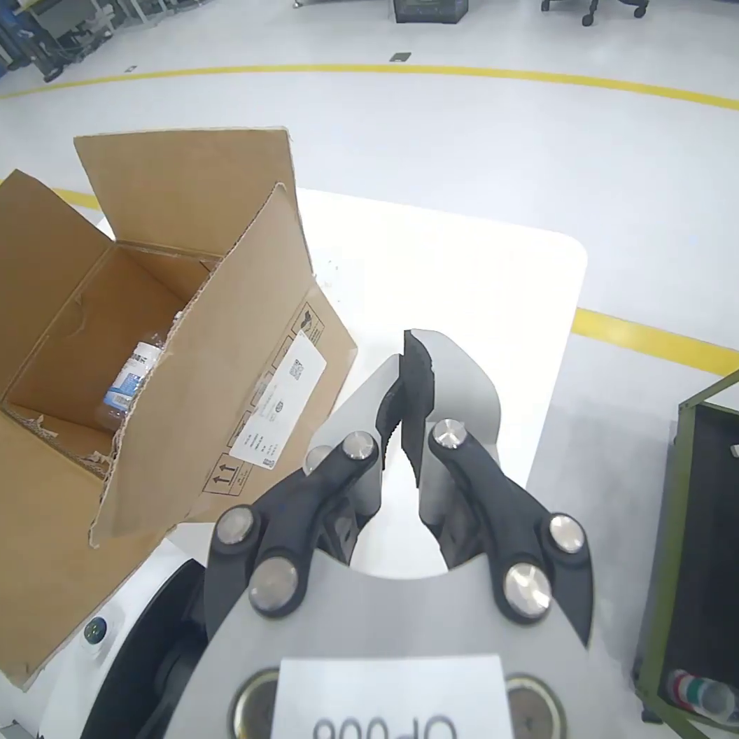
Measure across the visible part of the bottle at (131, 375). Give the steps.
True size: about 13.6 cm
Opposite edges: (103, 426), (156, 332)
Apparent size = sqrt((156 - 103)^2 + (426 - 332)^2) = 108 px
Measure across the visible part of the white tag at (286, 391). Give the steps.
True size: about 12.3 cm
Opposite edges: (250, 462), (311, 343)
Apparent size = sqrt((311 - 250)^2 + (462 - 343)^2) = 134 px
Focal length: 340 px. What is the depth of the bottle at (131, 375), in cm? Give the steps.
Depth = focal length * true size / apparent size = 340 * 13.6 / 108 = 42.8 cm
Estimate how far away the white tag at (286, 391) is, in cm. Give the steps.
Depth = focal length * true size / apparent size = 340 * 12.3 / 134 = 31.2 cm
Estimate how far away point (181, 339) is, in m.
0.183
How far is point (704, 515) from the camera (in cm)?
72.5
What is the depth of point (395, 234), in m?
0.544
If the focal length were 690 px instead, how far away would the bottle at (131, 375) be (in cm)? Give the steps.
Depth = focal length * true size / apparent size = 690 * 13.6 / 108 = 86.9 cm
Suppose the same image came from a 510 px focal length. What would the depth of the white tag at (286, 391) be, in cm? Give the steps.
Depth = focal length * true size / apparent size = 510 * 12.3 / 134 = 46.8 cm
